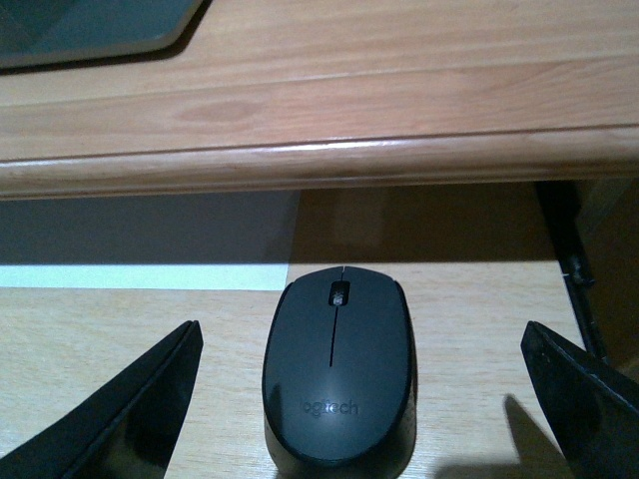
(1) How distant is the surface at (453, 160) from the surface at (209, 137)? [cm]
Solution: ~10.4 centimetres
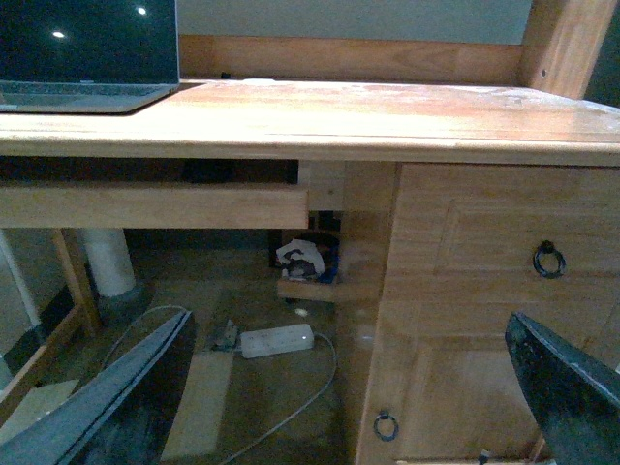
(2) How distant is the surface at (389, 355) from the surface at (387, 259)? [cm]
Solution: ~17.8 centimetres
